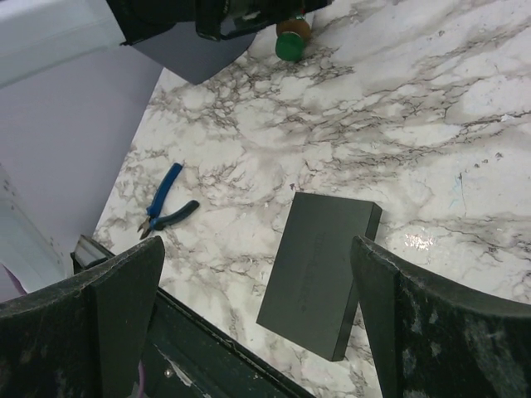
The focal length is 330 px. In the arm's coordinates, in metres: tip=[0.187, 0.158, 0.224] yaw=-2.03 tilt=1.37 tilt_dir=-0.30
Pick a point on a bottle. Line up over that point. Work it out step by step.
Bottle: pixel (294, 32)
Spot straight below the gripper: (402, 299)
Gap right in the image ≈ -0.073 m
Gap up in the image ≈ 0.378 m
Image right, in the arm's axes = (cos(yaw), sin(yaw)) = (cos(-2.03), sin(-2.03)) = (-0.443, -0.896)
Image up, in the arm's axes = (-sin(yaw), cos(yaw)) = (0.896, -0.443)
Move = gap right · image right + gap up · image up = -0.073 · (-0.443, -0.896) + 0.378 · (0.896, -0.443) = (0.371, -0.102) m
New position = tip + move = (0.187, 0.158) + (0.371, -0.102) = (0.558, 0.056) m
Length of the move = √(0.371² + (-0.102)²) = 0.385 m
Lined up already (within 0.02 m)? 0.385 ≥ 0.02, so no
